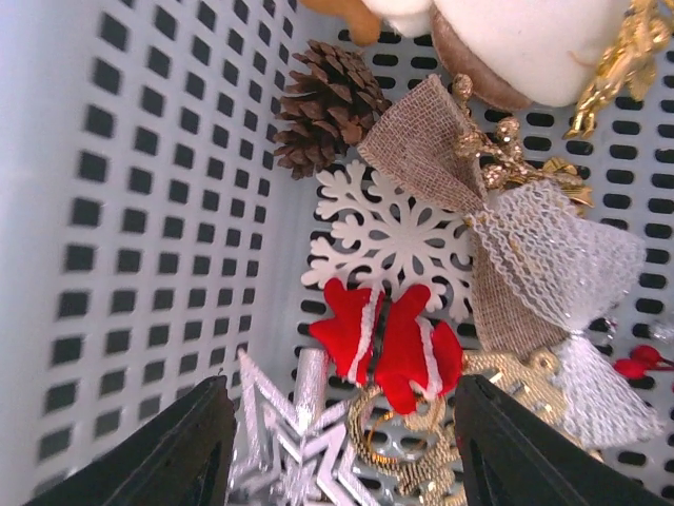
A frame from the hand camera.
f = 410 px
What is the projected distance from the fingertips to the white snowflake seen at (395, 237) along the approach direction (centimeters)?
around 7.7 centimeters
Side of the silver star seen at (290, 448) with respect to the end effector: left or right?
left
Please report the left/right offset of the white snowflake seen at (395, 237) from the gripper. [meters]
0.020 meters to the right
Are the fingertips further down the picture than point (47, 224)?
yep
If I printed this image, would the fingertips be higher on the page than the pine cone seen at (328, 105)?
nope
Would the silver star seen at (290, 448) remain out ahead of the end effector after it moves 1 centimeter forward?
yep
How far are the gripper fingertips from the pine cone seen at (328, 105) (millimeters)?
around 94 millimeters
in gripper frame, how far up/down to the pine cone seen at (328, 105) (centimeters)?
5.6 centimeters up
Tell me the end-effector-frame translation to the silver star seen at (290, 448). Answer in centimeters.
1.8 centimeters to the left, 5.1 centimeters down, 2.6 centimeters forward
